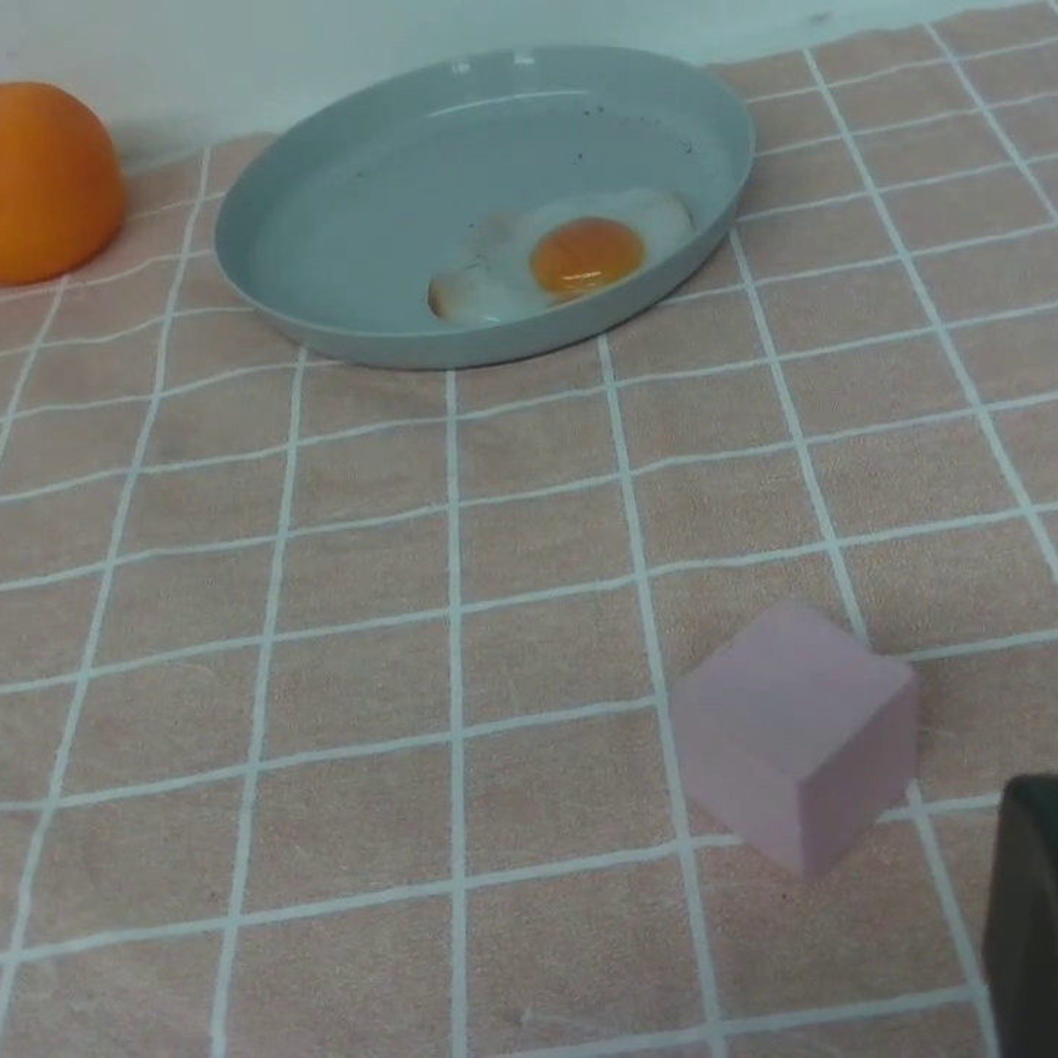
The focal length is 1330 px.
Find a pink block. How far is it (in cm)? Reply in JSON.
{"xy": [792, 710], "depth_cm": 24.9}
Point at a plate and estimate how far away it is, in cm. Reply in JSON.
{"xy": [506, 130], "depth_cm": 51.7}
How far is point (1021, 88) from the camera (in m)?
0.477
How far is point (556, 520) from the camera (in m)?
0.354
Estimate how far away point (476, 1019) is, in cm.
25.6
